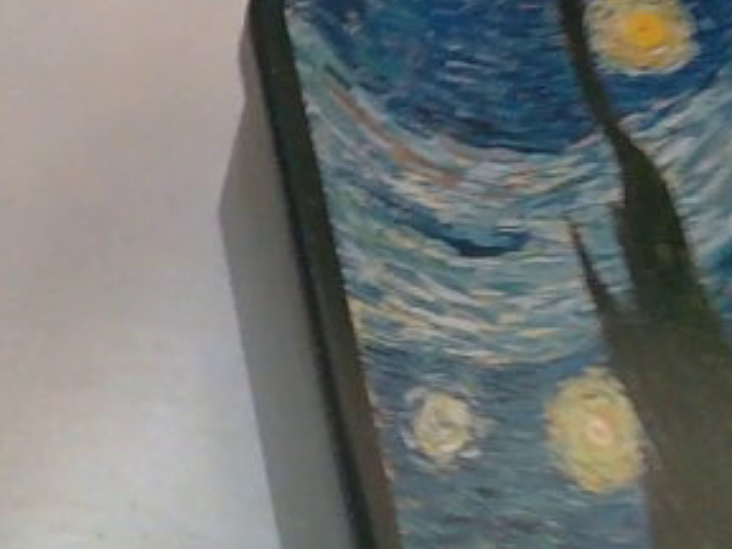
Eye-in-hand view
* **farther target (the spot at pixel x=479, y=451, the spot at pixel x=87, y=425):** The spot at pixel x=87, y=425
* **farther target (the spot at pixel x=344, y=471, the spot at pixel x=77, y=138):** The spot at pixel x=77, y=138
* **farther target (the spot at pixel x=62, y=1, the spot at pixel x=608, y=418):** The spot at pixel x=62, y=1
